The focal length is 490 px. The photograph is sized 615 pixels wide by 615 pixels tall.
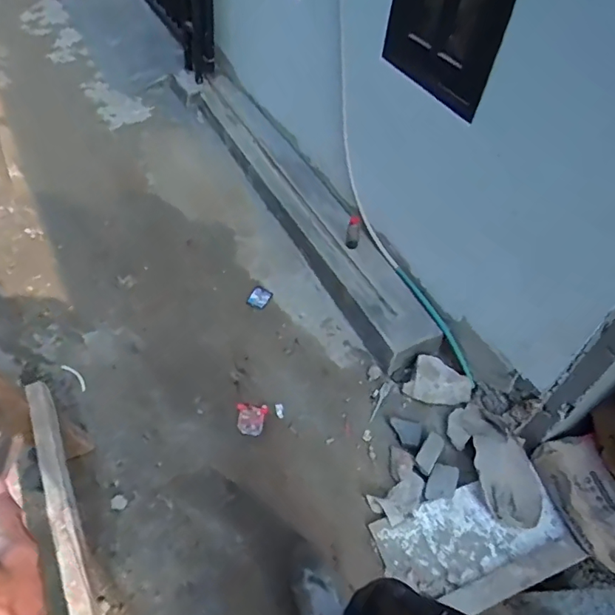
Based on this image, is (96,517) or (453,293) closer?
(96,517)

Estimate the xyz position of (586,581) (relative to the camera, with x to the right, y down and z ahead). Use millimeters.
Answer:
(762, 748, 1350)

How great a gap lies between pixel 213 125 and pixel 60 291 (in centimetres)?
120.9

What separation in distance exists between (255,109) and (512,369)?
1738 millimetres

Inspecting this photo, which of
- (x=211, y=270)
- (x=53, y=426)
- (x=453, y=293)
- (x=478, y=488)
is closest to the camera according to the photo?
(x=53, y=426)

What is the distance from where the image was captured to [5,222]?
6.272 feet

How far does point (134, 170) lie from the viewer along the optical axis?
2187 mm

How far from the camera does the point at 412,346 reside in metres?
1.616

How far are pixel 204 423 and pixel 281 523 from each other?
35.9cm

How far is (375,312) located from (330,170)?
27.38 inches

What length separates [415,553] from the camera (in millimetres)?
1275

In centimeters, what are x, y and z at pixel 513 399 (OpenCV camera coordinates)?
(60.6, 27.1, 145.4)

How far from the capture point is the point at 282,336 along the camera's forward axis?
172.3 cm

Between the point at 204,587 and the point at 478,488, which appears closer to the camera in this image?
the point at 204,587

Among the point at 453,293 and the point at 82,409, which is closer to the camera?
the point at 82,409

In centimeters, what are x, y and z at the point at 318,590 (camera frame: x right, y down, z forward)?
(2.5, 64.6, 113.0)

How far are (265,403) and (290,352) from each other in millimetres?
216

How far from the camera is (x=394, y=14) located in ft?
4.926

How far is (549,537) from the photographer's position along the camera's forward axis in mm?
1266

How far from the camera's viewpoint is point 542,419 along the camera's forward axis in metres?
1.395

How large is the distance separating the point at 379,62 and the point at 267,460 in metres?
1.306

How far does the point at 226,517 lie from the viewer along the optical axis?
1337mm

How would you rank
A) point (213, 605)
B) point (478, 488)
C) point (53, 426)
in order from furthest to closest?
point (478, 488) > point (213, 605) > point (53, 426)
